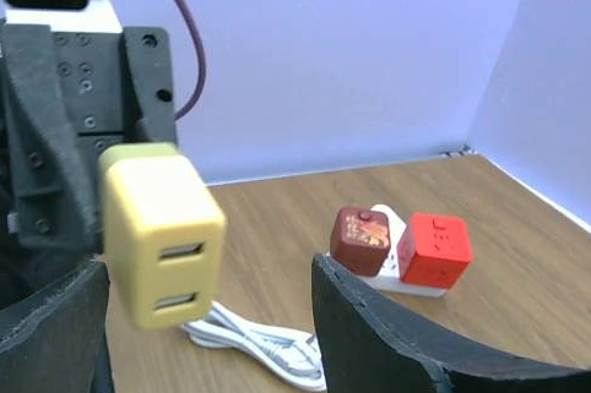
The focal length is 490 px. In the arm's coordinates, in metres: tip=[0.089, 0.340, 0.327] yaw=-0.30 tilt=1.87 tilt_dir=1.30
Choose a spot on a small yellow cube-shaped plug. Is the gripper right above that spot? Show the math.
Small yellow cube-shaped plug: at (164, 223)
Spot straight below the gripper: (208, 270)
Error right in the picture: about -0.013 m
Error up in the picture: about -0.008 m (as if seen from straight overhead; perspective puts the point's pixel above the landing spot)
Picture right, in the arm's axes = (cos(yaw), sin(yaw)) = (cos(-0.30), sin(-0.30)) = (0.955, -0.296)
Picture up, in the arm's axes = (-sin(yaw), cos(yaw)) = (0.296, 0.955)
Move = error right * picture right + error up * picture up = -0.013 * (0.955, -0.296) + (-0.008) * (0.296, 0.955) = (-0.015, -0.004) m
Target = tip + move = (0.089, 0.340) + (-0.015, -0.004) = (0.074, 0.336) m
Distance to move = sqrt((-0.015)^2 + (-0.004)^2) = 0.016 m
Lined up (within 0.02 m)? 0.016 < 0.02, so yes
